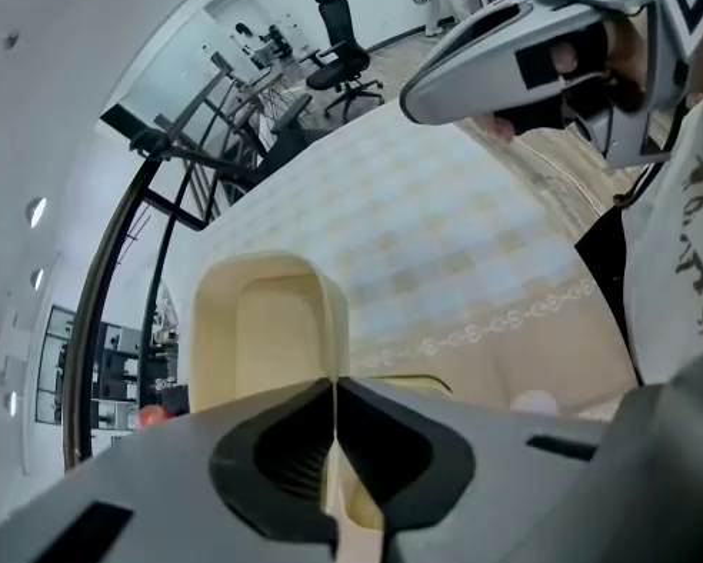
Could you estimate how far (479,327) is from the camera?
0.750 feet

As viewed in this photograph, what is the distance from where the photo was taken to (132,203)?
56.1 cm

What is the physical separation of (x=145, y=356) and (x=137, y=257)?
193.36 inches

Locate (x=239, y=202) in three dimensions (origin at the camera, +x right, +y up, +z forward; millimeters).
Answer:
(-326, 234, 558)

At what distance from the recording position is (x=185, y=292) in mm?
526

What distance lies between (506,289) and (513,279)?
16 millimetres

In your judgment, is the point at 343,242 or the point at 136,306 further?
the point at 136,306

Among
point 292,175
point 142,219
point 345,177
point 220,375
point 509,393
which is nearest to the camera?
point 220,375

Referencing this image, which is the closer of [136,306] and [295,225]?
[295,225]

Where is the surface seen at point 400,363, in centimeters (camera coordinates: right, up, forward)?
(6.0, -9.9, 25.1)

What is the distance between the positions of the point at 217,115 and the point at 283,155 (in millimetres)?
1073

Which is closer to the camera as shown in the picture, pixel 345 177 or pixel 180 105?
pixel 345 177

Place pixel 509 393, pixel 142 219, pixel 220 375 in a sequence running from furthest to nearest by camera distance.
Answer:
pixel 142 219 > pixel 509 393 > pixel 220 375

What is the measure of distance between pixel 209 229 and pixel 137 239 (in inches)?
187.20

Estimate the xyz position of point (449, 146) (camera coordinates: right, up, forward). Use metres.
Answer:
(0.174, 0.231, 0.324)

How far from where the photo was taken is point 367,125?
43.5cm

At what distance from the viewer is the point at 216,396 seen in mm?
145

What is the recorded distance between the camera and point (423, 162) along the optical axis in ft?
1.101

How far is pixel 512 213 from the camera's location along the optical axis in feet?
0.819

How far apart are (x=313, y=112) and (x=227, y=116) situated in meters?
1.164

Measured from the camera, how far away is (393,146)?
37.7 centimetres

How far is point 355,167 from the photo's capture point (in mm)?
399

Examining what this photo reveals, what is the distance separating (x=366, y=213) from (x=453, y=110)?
0.267 meters
